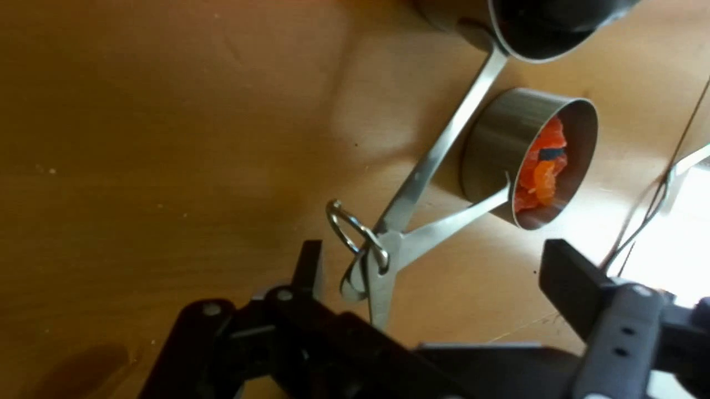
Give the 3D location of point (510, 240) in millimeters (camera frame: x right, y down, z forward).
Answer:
(105, 27, 279)

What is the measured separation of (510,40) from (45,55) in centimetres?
13.0

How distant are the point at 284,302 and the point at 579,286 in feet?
0.313

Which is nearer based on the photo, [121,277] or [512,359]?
[512,359]

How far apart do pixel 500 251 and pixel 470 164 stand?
9.4 cm

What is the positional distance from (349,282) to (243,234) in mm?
44

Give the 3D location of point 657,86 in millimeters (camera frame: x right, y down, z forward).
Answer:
(236, -91, 320)

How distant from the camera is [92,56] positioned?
105 millimetres

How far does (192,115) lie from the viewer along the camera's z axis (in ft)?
0.410

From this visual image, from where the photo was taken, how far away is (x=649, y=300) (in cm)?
11.1

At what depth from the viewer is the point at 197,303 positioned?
0.105 m

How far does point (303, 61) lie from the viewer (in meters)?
0.139

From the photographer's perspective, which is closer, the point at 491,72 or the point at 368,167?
the point at 491,72

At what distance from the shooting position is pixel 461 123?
0.476 ft

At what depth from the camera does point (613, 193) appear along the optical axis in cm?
35.6

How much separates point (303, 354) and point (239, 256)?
64mm

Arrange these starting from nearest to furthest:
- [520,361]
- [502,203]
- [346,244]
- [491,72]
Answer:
[520,361] → [491,72] → [346,244] → [502,203]

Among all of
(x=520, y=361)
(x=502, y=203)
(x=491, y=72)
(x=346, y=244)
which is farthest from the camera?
(x=502, y=203)

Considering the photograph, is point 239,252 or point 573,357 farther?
point 239,252

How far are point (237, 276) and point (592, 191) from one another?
0.293 metres

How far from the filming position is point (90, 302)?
0.129 metres

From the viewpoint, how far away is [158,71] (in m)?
0.115

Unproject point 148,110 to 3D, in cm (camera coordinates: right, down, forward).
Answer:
(-6.0, -2.6, 11.8)
